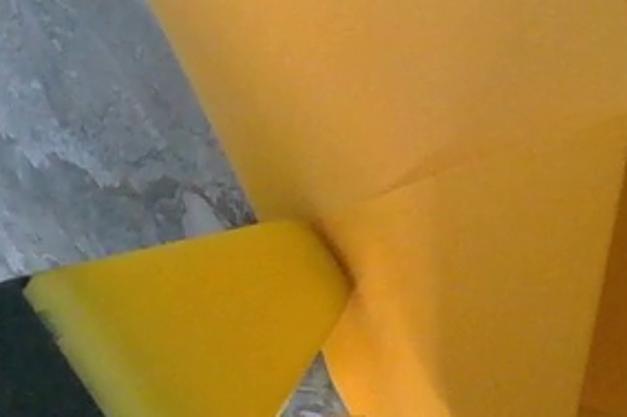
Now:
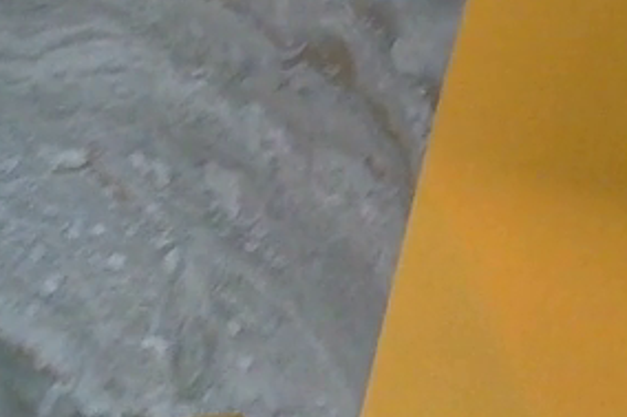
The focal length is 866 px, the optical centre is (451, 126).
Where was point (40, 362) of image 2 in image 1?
[4, 133]
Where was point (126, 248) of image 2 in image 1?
out of view
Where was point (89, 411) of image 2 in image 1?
[35, 163]
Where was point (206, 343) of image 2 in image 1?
[52, 67]
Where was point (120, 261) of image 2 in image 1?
out of view
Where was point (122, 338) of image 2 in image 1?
[22, 88]
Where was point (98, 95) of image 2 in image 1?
out of view
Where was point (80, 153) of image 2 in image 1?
out of view
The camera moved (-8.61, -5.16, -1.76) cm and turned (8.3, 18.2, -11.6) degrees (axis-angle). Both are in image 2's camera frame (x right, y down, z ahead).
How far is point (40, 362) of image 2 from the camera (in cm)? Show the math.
In image 1: (4, 133)
Lens distortion: small
Without the rotation = (4, 133) rotated by (-8.3, -18.2, 11.6) degrees = (-435, 130)
Parallax in x = -435 - 40 = -475 px
Pixels from centre = -435 - 451 = -886 px
Depth = (focal length × move right - pixels from centre × move ahead) / parallax = (866 × (-8.61) - (-886) × (-1.76)) / (-475) = (-7456.26 - 1559.36) / (-475) = -9015.62 / (-475) = 19.0 cm
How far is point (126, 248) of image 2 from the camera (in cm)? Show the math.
In image 1: out of view, so can't triangulate
Estimated depth ≈ 17.1 cm
